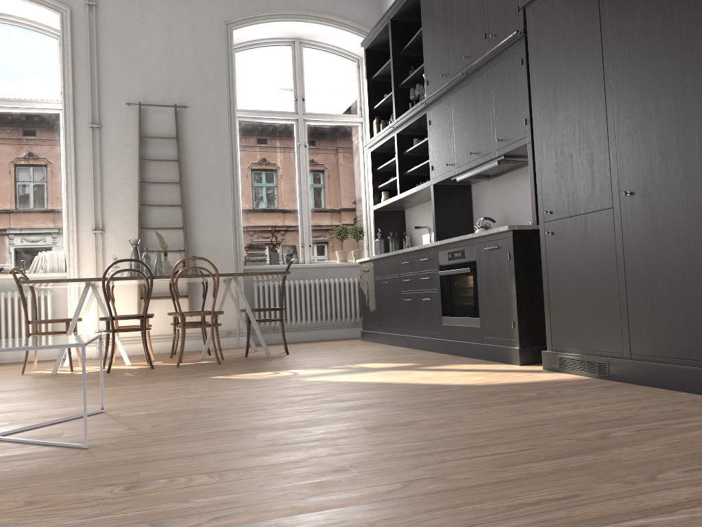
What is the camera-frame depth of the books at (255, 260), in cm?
745.1
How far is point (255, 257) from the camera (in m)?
7.457
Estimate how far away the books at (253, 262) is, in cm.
744.9
